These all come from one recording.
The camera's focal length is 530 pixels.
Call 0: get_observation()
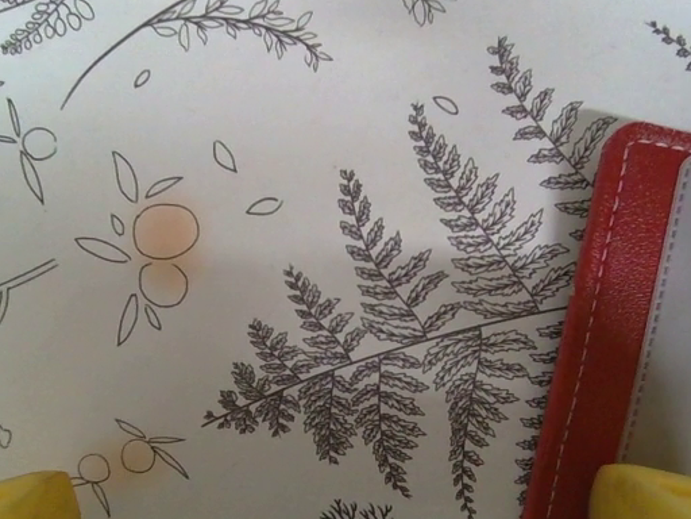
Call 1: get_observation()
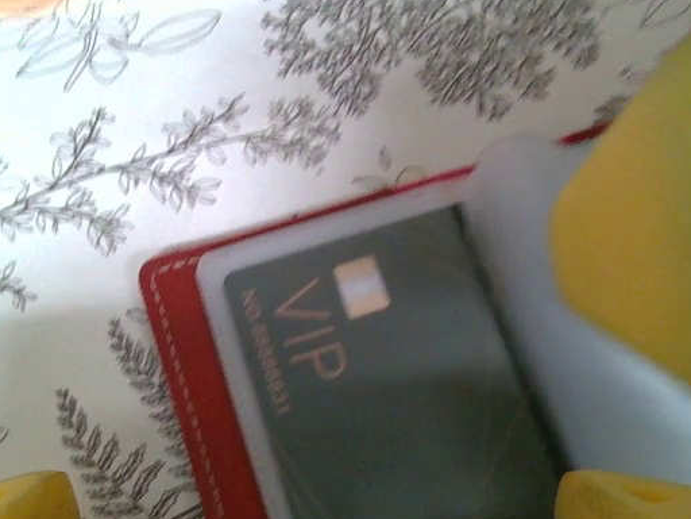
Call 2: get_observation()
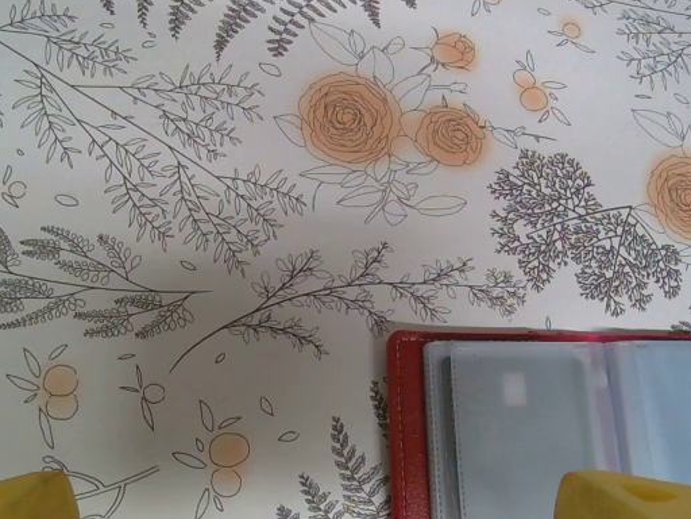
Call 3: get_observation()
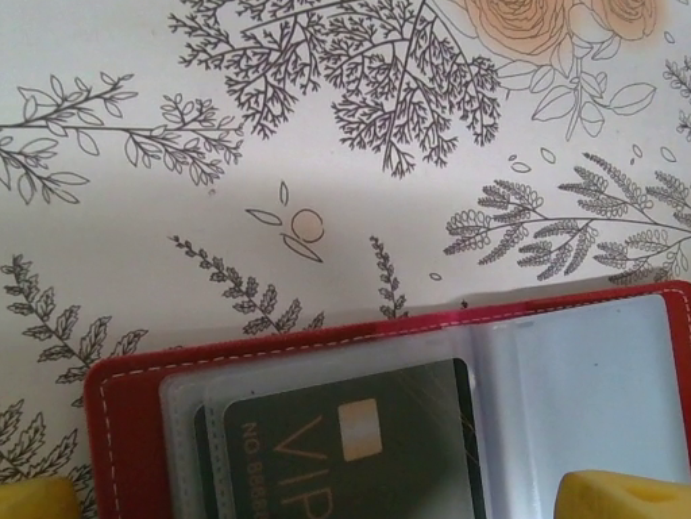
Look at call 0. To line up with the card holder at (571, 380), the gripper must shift right.
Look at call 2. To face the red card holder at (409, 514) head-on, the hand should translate 3 centimeters to the right and 7 centimeters down.
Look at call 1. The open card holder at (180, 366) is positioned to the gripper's left.
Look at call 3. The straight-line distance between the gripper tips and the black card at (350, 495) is 1 centimeter.
